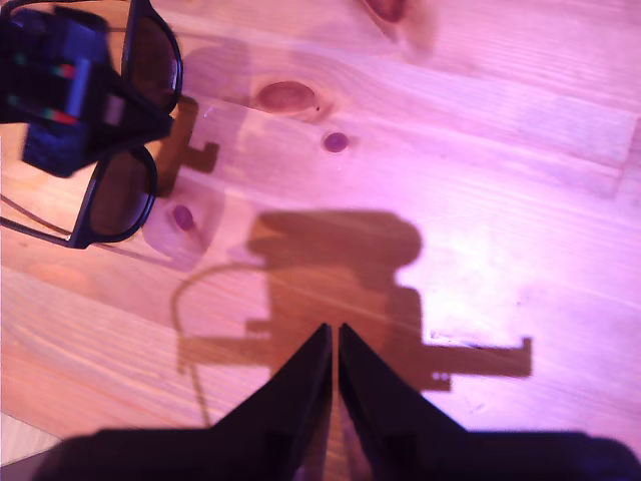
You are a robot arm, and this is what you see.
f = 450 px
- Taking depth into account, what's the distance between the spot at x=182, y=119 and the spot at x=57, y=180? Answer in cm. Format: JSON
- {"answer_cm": 9}
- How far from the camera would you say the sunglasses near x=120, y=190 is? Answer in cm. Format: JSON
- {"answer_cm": 26}
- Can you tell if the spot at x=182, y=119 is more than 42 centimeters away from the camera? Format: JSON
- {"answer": false}
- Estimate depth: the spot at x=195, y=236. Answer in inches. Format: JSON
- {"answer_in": 11}
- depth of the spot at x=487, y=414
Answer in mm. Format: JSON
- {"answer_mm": 234}
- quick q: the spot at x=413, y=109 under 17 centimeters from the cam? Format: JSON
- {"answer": false}
